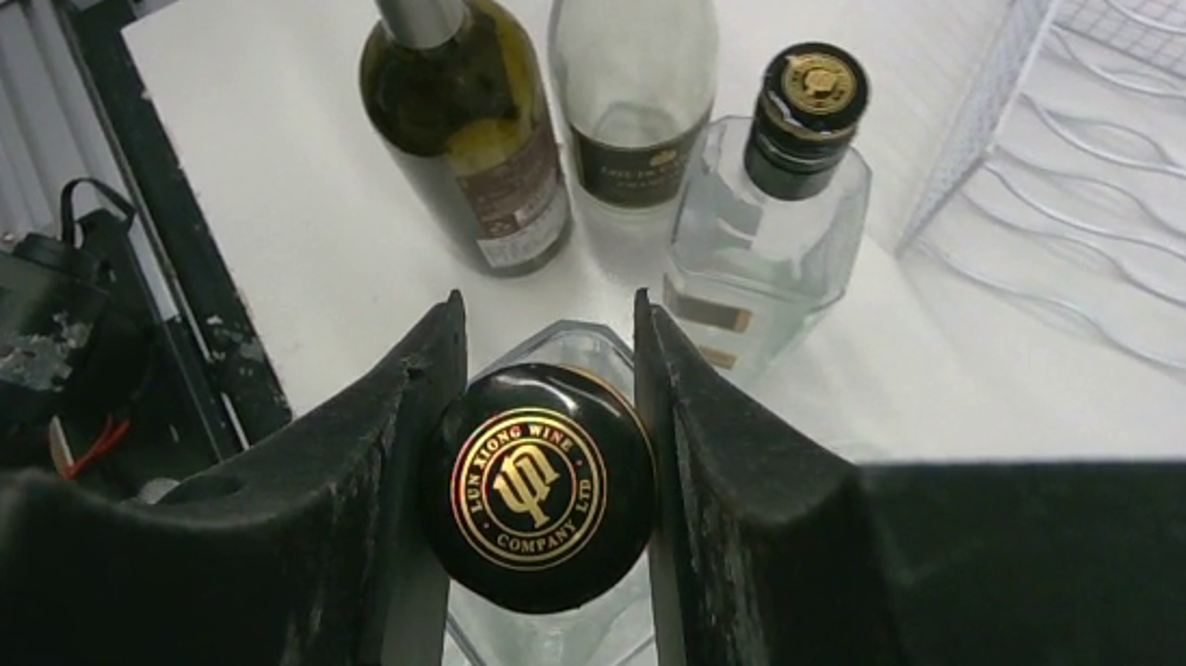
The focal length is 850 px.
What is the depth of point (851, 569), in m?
0.045
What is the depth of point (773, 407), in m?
0.468
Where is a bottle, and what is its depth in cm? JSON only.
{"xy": [446, 68], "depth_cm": 31.4}
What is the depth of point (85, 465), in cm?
47.1
